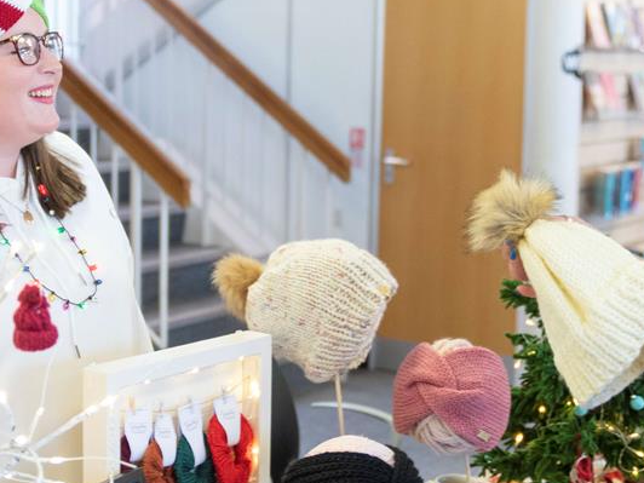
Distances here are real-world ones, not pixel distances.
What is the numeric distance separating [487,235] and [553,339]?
142mm

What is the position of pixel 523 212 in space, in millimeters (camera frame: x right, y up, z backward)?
(228, 33, -1497)

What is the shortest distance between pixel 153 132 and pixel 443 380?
5.32 m

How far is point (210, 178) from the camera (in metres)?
6.84

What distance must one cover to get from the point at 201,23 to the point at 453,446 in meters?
5.34

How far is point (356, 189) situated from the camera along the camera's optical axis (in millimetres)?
6554

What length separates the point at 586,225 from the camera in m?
1.54

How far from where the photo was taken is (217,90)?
22.3 feet

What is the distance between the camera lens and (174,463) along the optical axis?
1596 mm

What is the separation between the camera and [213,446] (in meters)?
1.65

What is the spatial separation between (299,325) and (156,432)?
0.28m

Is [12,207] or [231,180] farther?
[231,180]

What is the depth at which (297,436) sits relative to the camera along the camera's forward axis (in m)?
2.50

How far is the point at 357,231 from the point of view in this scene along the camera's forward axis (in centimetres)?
655

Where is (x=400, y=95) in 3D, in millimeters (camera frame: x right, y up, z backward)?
(376, 703, -6409)

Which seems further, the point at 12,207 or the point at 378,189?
the point at 378,189

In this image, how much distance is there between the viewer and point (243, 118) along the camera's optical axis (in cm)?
670

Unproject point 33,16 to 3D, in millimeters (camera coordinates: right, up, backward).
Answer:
(-355, 277, -1671)

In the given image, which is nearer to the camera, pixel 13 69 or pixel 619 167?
pixel 13 69

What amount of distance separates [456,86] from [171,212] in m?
1.63

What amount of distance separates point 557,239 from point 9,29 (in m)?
0.71
